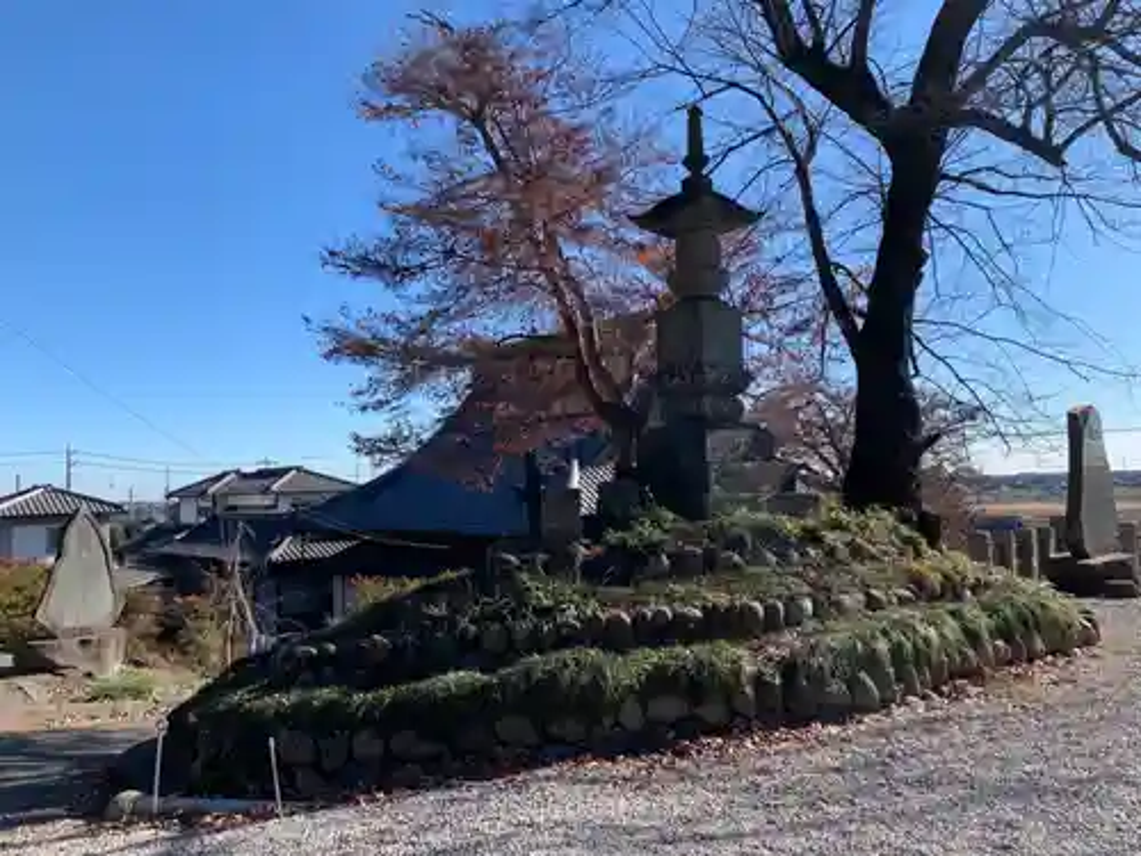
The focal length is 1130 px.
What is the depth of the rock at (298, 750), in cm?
658.2
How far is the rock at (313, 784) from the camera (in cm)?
650.8
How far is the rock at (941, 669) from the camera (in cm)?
748.0
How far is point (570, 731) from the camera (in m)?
6.488
